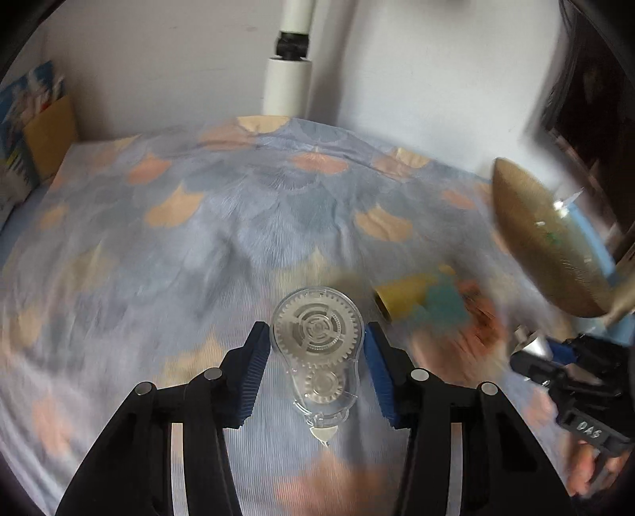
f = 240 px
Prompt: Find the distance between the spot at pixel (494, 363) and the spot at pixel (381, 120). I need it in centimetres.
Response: 32.4 cm.

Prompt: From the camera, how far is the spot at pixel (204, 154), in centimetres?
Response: 20.9 cm.

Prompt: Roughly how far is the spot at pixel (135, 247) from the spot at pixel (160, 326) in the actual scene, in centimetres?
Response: 7.4 cm.

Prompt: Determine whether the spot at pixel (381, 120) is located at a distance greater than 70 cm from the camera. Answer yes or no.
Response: No.

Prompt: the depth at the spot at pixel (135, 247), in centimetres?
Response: 15.2 cm.

